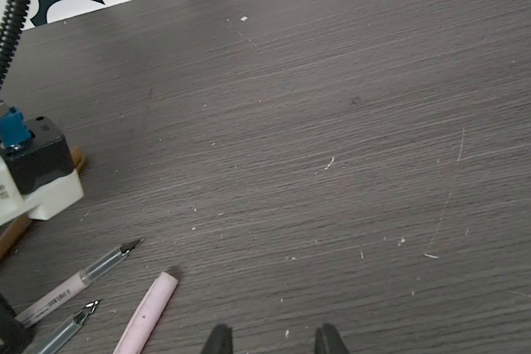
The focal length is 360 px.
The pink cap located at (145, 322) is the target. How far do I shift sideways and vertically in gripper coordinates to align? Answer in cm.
Left 7.9 centimeters, then down 11.2 centimeters.
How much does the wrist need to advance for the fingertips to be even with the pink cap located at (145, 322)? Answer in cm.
About 9.2 centimeters.
